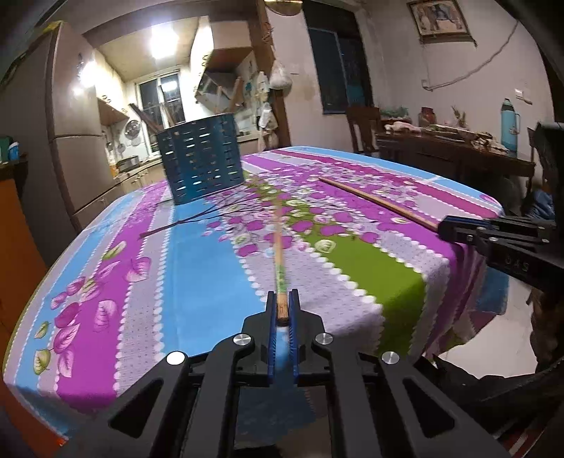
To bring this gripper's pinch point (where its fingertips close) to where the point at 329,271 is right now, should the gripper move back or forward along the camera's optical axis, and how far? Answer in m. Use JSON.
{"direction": "forward", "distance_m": 0.025}

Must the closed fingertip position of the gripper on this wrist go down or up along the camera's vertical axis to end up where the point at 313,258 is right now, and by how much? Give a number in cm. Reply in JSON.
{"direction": "up", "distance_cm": 2.0}

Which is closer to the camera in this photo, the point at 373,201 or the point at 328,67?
the point at 373,201

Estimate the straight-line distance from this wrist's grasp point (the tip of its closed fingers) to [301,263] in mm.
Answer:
45

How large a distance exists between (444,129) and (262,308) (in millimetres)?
1487

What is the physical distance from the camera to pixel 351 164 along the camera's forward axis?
43.5 centimetres

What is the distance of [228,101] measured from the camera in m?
2.12

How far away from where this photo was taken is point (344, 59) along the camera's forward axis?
1.55 m

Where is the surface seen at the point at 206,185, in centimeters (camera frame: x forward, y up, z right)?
(36.9, 9.9, -13.7)

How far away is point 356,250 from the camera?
17.2 cm

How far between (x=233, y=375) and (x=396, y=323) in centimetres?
11.4

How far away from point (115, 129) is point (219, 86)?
6.468 feet

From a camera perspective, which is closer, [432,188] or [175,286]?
[175,286]

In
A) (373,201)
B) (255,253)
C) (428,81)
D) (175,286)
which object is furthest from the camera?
(428,81)

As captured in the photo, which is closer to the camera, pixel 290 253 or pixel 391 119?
pixel 290 253

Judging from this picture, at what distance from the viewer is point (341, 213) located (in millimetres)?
234

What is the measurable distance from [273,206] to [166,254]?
14.5cm

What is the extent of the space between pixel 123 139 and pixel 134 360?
12.318 feet

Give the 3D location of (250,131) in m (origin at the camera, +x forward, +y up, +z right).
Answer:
(2.206, 1.211, -0.342)

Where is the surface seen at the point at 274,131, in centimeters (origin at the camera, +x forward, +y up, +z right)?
(157.2, 85.9, -5.8)

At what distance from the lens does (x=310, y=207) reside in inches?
10.20

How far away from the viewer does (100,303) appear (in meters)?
0.15

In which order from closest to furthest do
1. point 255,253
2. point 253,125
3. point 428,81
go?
point 255,253 → point 428,81 → point 253,125

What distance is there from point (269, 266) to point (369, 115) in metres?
2.17

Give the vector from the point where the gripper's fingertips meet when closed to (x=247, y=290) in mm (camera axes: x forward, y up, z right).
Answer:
(20, -1, -23)

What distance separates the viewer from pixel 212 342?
114mm

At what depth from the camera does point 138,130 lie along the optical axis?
256.7cm
